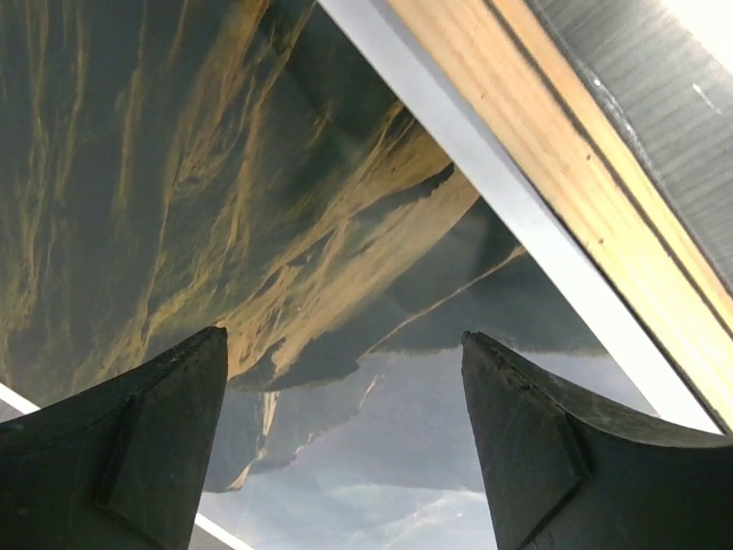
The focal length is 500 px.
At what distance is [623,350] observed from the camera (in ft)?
0.53

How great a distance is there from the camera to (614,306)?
0.502ft

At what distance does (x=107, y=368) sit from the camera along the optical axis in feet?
0.78

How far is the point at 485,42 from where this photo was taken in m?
0.12

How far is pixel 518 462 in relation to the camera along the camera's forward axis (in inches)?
4.02

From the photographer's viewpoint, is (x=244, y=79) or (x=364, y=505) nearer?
(x=244, y=79)

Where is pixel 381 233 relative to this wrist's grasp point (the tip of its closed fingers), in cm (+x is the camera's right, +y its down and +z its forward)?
(1.2, -3.2, 0.6)

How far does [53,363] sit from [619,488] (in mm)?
264

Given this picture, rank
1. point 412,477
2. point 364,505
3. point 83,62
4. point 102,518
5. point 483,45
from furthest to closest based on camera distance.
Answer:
point 364,505
point 412,477
point 83,62
point 483,45
point 102,518

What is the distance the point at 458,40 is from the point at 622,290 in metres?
0.09

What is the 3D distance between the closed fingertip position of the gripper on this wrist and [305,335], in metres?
0.05

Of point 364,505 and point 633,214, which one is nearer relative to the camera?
point 633,214

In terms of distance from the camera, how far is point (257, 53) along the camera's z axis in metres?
0.13

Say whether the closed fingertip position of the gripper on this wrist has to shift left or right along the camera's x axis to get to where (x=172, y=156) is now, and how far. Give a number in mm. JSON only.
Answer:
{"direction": "left", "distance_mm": 53}

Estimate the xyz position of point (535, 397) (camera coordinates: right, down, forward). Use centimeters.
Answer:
(3.2, 2.3, 9.4)

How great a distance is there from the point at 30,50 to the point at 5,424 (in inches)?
4.64

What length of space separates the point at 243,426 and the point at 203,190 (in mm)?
133

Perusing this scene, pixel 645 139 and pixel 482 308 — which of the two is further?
pixel 482 308

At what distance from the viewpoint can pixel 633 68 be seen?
0.386 ft

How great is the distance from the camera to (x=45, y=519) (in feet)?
0.20

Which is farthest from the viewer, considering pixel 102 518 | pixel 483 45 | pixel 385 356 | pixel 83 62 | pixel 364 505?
pixel 364 505

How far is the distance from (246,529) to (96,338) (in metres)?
0.17

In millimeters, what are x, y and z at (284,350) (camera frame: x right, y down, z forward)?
(-33, 30, 199)

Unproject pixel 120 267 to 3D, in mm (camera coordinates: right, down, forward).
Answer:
(-95, -3, 188)

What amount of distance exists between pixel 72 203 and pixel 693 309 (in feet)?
0.68

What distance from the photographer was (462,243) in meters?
0.15

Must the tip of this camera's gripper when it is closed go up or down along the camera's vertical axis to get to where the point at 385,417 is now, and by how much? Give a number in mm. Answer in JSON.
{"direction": "down", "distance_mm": 43}
